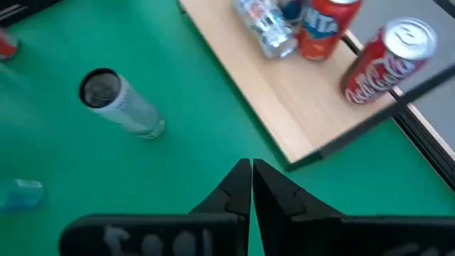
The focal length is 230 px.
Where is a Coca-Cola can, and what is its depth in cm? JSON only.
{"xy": [399, 50], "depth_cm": 24.6}
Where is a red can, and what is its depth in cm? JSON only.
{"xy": [329, 14], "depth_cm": 28.5}
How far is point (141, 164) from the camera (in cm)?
40.8
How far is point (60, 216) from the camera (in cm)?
39.3
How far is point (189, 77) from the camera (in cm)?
44.9
